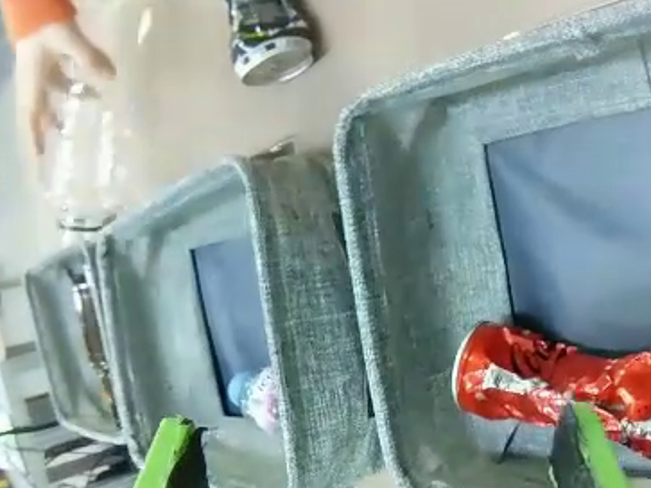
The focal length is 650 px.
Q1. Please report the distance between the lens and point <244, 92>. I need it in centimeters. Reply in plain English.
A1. Estimated at 52.1cm.

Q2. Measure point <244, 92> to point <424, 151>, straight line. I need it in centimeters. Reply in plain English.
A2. The distance is about 21.1cm.

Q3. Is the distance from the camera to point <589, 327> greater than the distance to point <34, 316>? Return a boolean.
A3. false

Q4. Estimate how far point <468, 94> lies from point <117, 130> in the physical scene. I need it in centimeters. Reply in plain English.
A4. About 48.3cm.

